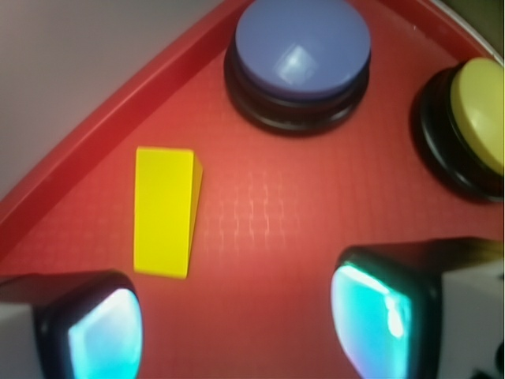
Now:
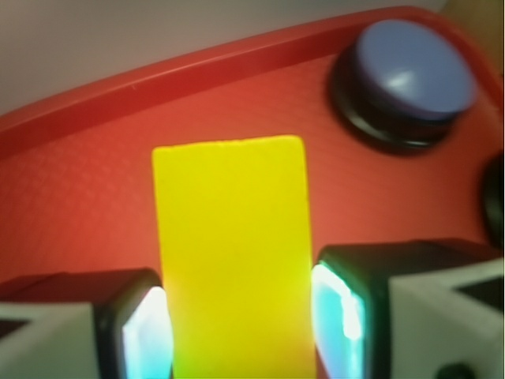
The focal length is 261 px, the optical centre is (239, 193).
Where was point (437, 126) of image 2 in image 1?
[347, 94]
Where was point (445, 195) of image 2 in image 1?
[380, 152]
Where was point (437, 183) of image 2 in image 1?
[369, 143]
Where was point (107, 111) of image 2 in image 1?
[43, 201]
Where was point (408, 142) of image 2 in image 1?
[325, 119]
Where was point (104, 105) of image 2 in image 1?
[37, 198]
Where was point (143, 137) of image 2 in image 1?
[84, 211]
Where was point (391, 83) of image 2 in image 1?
[285, 74]
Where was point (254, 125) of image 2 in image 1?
hidden
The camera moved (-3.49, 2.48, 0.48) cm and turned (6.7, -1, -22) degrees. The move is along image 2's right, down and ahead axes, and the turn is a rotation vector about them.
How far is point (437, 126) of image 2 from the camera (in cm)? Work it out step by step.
Same point in image 1: (347, 94)
Lens distortion: too large to triangulate
Depth ≈ 13.3 cm
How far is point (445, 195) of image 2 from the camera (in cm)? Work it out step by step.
Same point in image 1: (380, 152)
Lens distortion: too large to triangulate
Depth ≈ 14.4 cm
